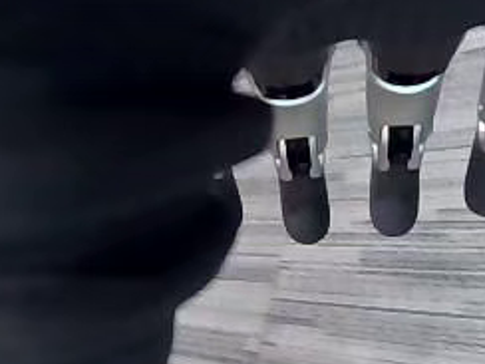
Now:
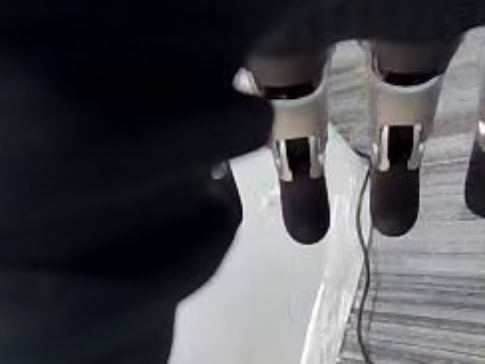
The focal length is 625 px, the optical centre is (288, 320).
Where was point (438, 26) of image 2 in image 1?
on the gripper
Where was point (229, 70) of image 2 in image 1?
on the gripper
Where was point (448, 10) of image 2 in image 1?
on the gripper
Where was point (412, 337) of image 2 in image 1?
out of view
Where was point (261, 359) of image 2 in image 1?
out of view
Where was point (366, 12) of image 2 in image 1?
on the gripper
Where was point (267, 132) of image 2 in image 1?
on the gripper
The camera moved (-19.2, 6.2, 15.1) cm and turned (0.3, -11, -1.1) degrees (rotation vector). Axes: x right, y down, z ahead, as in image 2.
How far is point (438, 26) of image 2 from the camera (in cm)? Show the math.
Match in image 1: it moves with the camera, so can't triangulate
Depth by eye: about 8.4 cm
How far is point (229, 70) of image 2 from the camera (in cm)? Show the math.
Match in image 1: it moves with the camera, so can't triangulate
Depth by eye: about 5.6 cm
